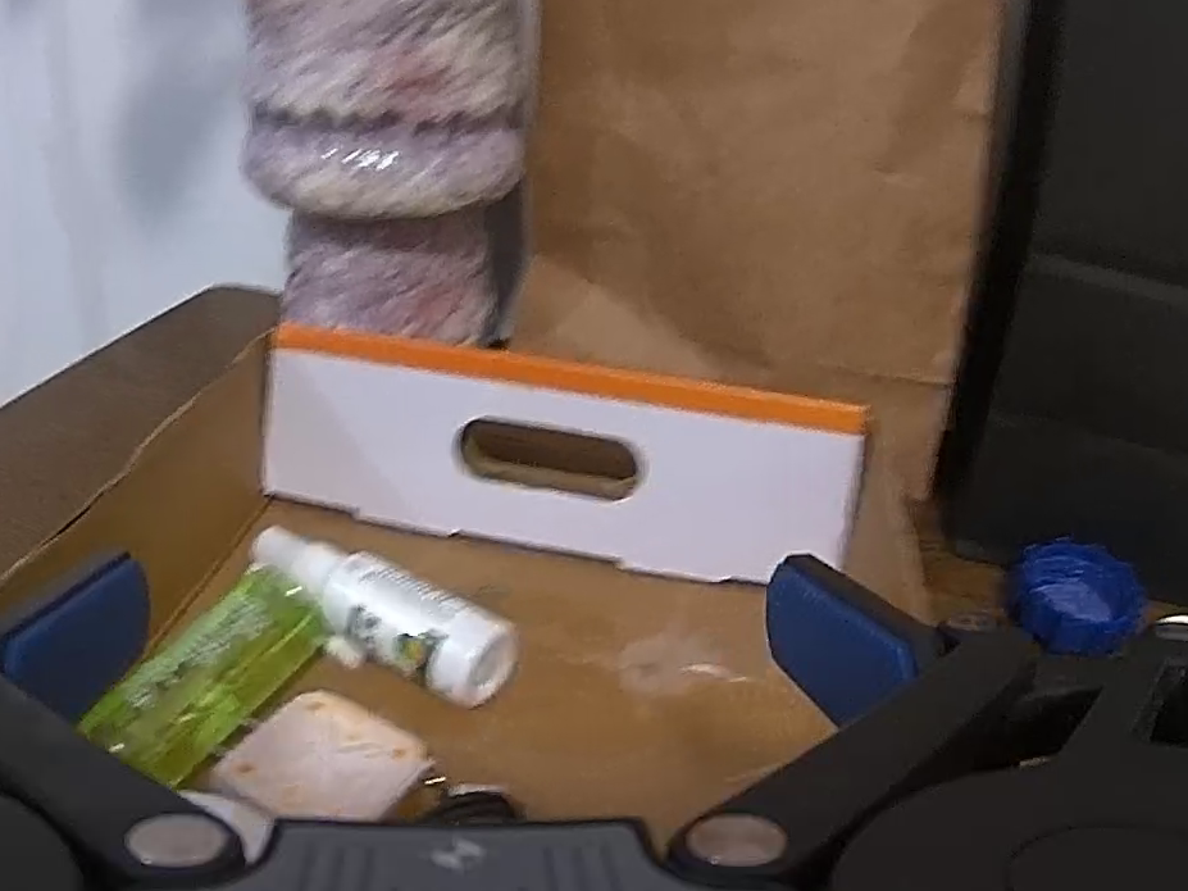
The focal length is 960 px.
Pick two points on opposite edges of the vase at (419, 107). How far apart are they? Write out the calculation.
Actual size ≈ 12.5 cm
Opposite edges: (248, 107), (522, 108)
Size in pixels = sqrt((522 - 248)^2 + (108 - 107)^2) = 274 px
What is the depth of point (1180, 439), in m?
0.290
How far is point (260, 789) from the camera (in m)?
0.214
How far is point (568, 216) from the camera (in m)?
0.449
